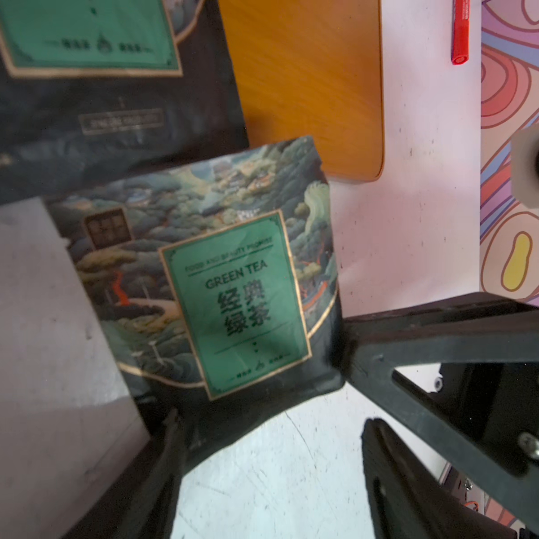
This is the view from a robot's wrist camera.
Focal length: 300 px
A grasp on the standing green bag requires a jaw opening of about 7.5 cm.
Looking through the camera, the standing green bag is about 9.4 cm away.
